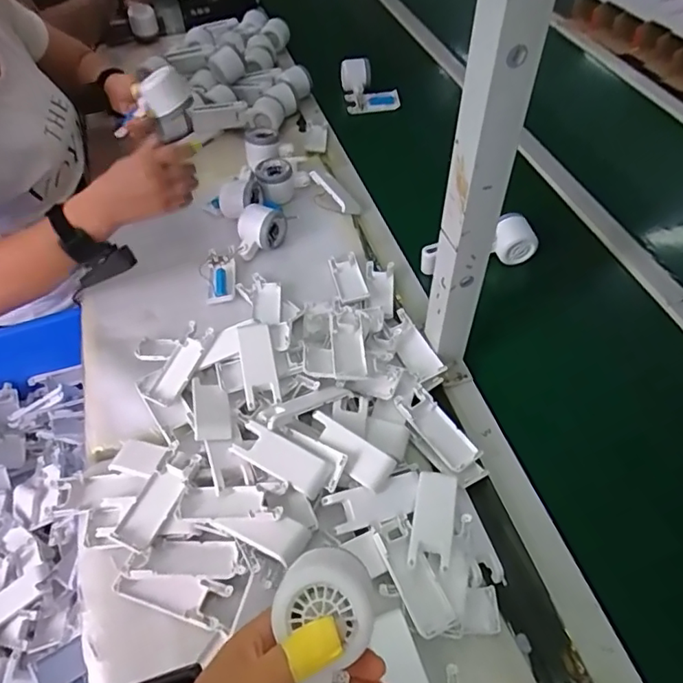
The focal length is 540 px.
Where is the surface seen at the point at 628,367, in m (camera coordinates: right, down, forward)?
(0.453, 0.042, 0.857)

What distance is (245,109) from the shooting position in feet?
3.283

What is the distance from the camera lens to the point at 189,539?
20.80 inches

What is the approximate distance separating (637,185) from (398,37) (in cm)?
88.8

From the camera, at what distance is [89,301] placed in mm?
729

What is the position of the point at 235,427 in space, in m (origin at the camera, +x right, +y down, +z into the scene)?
(-0.115, 0.093, 0.587)

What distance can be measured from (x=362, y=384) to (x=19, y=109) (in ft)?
1.969

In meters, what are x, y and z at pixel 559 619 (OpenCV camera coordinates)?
(0.200, 0.255, 0.498)

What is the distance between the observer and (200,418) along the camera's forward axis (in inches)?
22.67

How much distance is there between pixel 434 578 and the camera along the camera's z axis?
495 millimetres

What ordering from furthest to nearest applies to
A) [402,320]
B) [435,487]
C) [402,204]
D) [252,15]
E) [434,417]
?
1. [402,204]
2. [252,15]
3. [402,320]
4. [434,417]
5. [435,487]

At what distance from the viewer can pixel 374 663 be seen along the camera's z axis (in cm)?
31.6

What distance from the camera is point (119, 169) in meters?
0.648

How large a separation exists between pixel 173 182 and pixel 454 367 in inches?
16.24

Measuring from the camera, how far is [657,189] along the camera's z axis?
1.750 metres

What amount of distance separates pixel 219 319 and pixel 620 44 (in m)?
1.181

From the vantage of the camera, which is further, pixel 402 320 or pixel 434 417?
pixel 402 320

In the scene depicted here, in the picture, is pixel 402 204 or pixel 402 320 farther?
pixel 402 204

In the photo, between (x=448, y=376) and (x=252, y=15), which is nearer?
(x=448, y=376)

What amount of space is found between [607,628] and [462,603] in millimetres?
138

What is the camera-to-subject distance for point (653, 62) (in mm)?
1184

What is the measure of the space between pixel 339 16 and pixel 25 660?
1606 millimetres

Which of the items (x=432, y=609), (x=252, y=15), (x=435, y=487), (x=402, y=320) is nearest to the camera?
(x=432, y=609)
